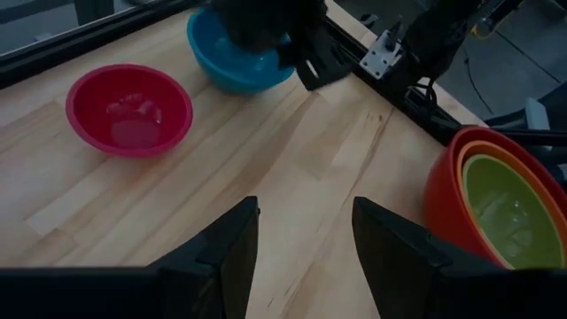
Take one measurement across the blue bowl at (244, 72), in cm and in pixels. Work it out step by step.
Actual size ≈ 12.8 cm
Edges: (187, 31), (273, 85)
Size in the image = √((273 − 187)² + (85 − 31)²) = 102 px
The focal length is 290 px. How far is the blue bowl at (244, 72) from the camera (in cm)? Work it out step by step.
Distance from the camera = focal length × actual size ÷ size in the image = 290 × 12.8 ÷ 102 = 36.4 cm
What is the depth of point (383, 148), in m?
0.496
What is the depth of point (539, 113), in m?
1.171
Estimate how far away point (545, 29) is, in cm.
409.6
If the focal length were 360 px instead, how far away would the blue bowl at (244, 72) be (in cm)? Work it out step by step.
Distance from the camera = focal length × actual size ÷ size in the image = 360 × 12.8 ÷ 102 = 45.2 cm
